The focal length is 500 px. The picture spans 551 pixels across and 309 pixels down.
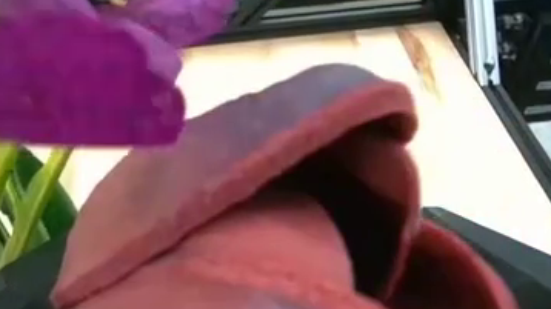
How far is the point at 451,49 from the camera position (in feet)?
1.786

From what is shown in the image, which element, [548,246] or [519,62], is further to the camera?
[519,62]

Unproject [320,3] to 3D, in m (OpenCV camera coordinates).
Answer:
(0.051, -0.175, 0.579)

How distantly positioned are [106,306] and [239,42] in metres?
0.506

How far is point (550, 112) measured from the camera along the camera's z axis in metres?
0.698

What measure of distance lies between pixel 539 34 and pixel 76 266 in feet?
2.095

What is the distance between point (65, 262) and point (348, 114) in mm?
50

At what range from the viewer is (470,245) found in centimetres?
8.8

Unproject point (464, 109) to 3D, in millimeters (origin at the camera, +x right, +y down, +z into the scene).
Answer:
(177, -43, 487)

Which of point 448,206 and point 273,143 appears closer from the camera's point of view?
point 273,143

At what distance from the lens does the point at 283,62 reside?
534mm

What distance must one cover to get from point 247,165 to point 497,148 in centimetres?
42.6

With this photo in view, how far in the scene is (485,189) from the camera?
0.428m

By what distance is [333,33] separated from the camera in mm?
565

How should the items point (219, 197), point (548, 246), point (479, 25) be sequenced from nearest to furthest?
point (219, 197)
point (548, 246)
point (479, 25)

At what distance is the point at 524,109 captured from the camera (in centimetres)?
68.8

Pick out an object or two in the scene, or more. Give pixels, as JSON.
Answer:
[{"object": "dark red blossom", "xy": [273, 259]}]

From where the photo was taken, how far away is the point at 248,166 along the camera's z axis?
78 mm
